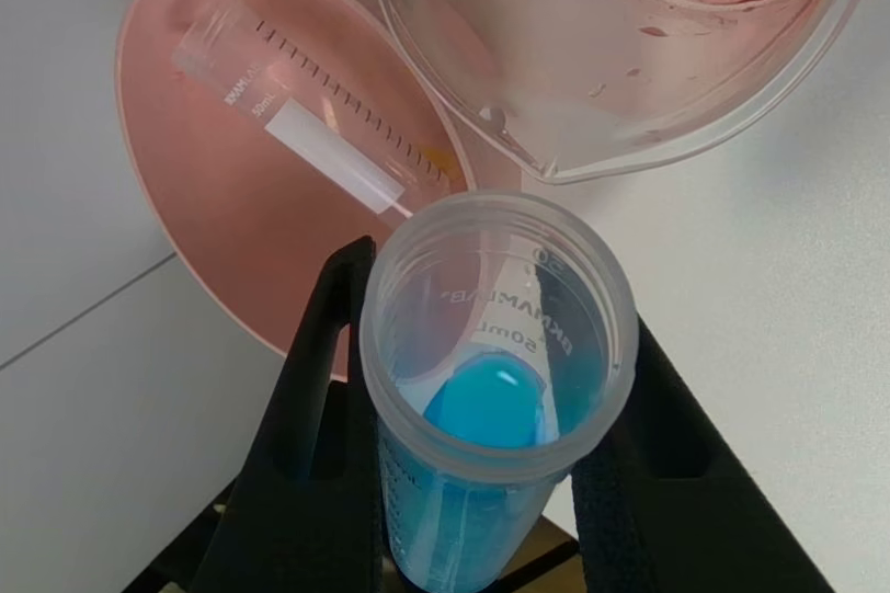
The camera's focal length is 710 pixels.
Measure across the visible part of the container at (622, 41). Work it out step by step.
Real size ≈ 7.1 cm
Edges: (398, 40), (833, 40)
Apparent size = 833 - 398 = 435 px
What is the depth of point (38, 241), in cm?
34.1
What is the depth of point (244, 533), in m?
0.07
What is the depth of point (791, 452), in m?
0.27
